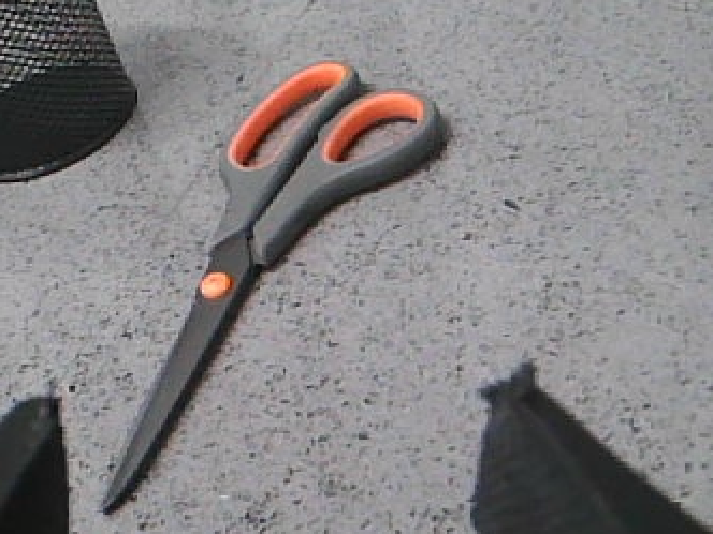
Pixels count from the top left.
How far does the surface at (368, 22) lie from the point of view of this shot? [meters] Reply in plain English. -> Close to 0.462 m.
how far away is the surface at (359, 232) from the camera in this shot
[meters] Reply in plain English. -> About 0.360 m from the camera.
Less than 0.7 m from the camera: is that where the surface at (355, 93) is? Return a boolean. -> True
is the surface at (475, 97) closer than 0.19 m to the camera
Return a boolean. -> False
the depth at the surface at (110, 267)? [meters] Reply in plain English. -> 0.375 m.
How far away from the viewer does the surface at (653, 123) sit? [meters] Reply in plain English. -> Looks like 0.368 m.
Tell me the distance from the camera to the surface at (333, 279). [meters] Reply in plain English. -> I'd estimate 0.345 m.
